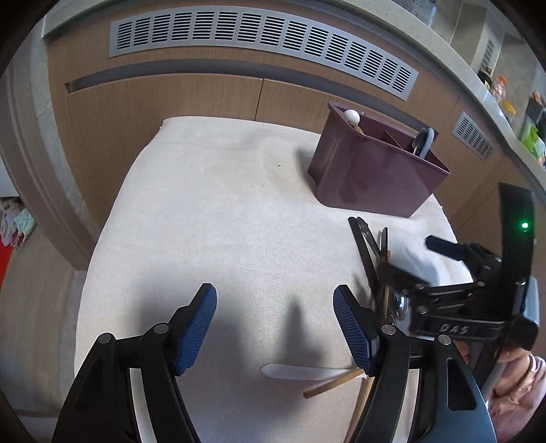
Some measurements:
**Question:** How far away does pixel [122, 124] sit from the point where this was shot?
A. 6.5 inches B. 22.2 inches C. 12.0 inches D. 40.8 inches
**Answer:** C

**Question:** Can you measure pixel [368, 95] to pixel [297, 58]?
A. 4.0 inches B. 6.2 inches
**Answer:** B

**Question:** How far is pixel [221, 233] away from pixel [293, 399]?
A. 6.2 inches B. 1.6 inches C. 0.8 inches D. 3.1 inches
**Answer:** A

